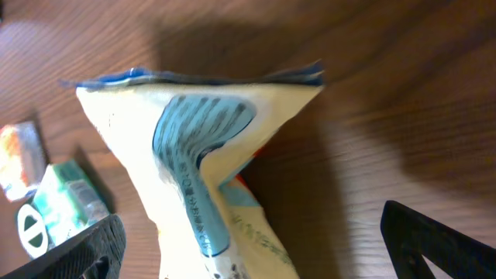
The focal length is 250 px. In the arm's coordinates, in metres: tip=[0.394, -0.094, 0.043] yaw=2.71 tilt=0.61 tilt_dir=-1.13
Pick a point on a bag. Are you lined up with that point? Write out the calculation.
Bag: at (184, 126)
Where the gripper would land if lowered vertically: (290, 196)
Gap right in the picture ~ -0.018 m
Gap up in the picture ~ 0.039 m
Picture right, in the arm's axes = (cos(yaw), sin(yaw)) = (cos(2.71), sin(2.71)) = (-0.908, 0.418)
Picture up, in the arm's axes = (-sin(yaw), cos(yaw)) = (-0.418, -0.908)
Move = gap right * picture right + gap up * picture up = -0.018 * (-0.908, 0.418) + 0.039 * (-0.418, -0.908) = (0.000, -0.043) m
New position = tip + move = (0.394, -0.094) + (0.000, -0.043) = (0.394, -0.137) m
Distance to move = sqrt(0.000**2 + (-0.043)**2) = 0.043 m
Lined up (within 0.02 m)? 0.043 >= 0.02, so no
